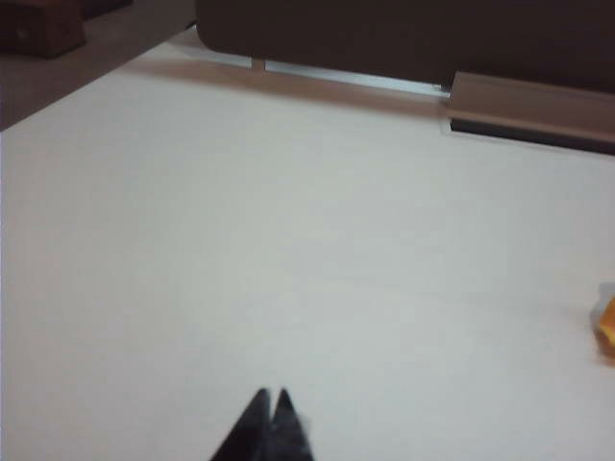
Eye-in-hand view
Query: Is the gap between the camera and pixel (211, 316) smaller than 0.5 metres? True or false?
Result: true
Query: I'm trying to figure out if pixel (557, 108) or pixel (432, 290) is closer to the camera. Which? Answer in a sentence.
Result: Between pixel (557, 108) and pixel (432, 290), the one more in the foreground is pixel (432, 290).
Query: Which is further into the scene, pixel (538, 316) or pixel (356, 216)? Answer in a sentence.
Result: Of the pair pixel (538, 316) and pixel (356, 216), the one farther out is pixel (356, 216).
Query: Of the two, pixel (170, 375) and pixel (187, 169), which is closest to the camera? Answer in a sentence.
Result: Between pixel (170, 375) and pixel (187, 169), the one more in the foreground is pixel (170, 375).
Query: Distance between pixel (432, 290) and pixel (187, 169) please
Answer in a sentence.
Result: Pixel (432, 290) and pixel (187, 169) are 0.283 metres apart.
